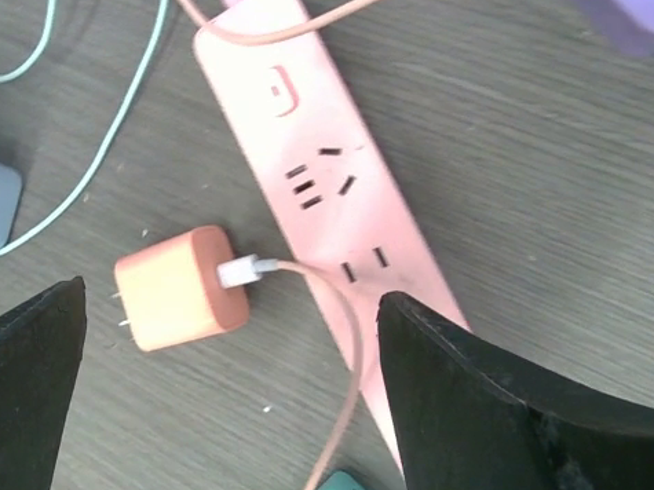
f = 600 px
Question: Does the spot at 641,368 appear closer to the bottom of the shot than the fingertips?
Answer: Yes.

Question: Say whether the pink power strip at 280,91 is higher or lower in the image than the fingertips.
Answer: Higher.

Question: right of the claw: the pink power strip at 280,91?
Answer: Yes.

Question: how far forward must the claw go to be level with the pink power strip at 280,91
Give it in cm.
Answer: 9.7 centimeters.

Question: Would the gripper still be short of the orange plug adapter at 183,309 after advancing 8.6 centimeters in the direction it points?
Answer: No.

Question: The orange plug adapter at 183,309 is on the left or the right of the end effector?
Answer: Left.

